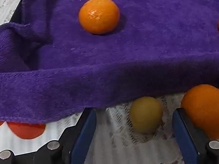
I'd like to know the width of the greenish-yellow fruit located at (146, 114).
That'd be about 23 mm.

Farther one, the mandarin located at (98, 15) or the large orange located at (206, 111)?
I'd go with the mandarin.

